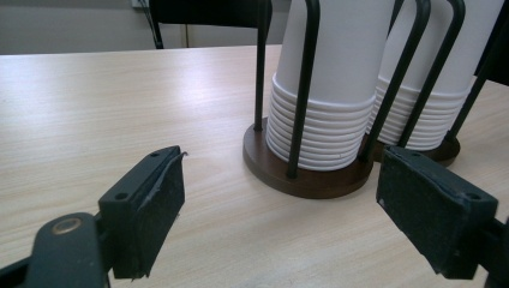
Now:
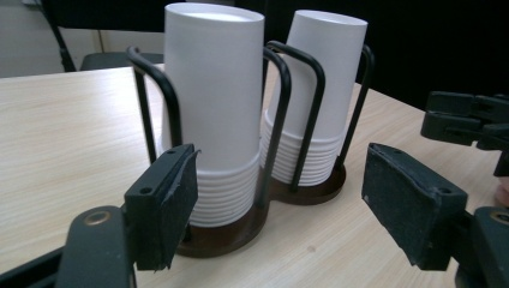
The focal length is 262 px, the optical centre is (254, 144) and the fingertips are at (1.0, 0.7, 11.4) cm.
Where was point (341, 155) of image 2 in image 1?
[456, 124]
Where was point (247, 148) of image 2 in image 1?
[365, 87]
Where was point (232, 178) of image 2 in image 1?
[348, 114]
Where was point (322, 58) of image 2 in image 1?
out of view
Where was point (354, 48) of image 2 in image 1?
out of view
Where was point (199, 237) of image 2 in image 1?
[304, 176]
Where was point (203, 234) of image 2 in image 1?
[307, 175]
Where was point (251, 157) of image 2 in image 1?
[368, 97]
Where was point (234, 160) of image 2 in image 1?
[351, 94]
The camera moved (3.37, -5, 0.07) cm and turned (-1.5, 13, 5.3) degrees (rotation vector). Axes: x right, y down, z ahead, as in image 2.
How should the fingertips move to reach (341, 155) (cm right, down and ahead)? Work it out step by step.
Match in image 1: (456, 124)
Lens distortion: small
Without the rotation = (456, 124) rotated by (1.5, -13, -5.3) degrees = (372, 106)
Disparity in y = 106 - 155 = -49 px
Pixels from centre = 106 - 144 = -38 px
Depth = (focal length × move down - pixels from centre × move ahead) / disparity = (262 × (-5) - (-38) × 0.07) / (-49) = (-1310 - (-2.66)) / (-49) = -1307.34 / (-49) = 26.7 cm
Right of the camera = (x - centre x) × depth / focal length = (341 - 254) × 26.7 / 262 = 8.9 cm
Down from the camera = (y - centre y) × depth / focal length = (155 - 144) × 26.7 / 262 = 1.1 cm
From the fingertips = (right, down, depth) - fingertips = (8.9, 1.1, 26.7) - (1.0, 0.7, 11.4) = (7.9, 0.4, 15.3) cm
Would the fingertips close on that exact spot? no
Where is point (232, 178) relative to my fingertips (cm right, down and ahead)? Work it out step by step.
Match in image 1: (348, 114)
Lens distortion: small
Without the rotation = (348, 114) rotated by (1.5, -13, -5.3) degrees = (282, 103)
Disparity in y = 103 - 178 = -75 px
Pixels from centre = 103 - 144 = -41 px
Depth = (focal length × move down - pixels from centre × move ahead) / disparity = (262 × (-5) - (-41) × 0.07) / (-75) = (-1310 - (-2.87)) / (-75) = -1307.13 / (-75) = 17.4 cm
Right of the camera = (x - centre x) × depth / focal length = (232 - 254) × 17.4 / 262 = -1.5 cm
Down from the camera = (y - centre y) × depth / focal length = (178 - 144) × 17.4 / 262 = 2.3 cm
From the fingertips = (right, down, depth) - fingertips = (-1.5, 2.3, 17.4) - (1.0, 0.7, 11.4) = (-2.5, 1.6, 6.0) cm
Would the fingertips close on that exact spot? no
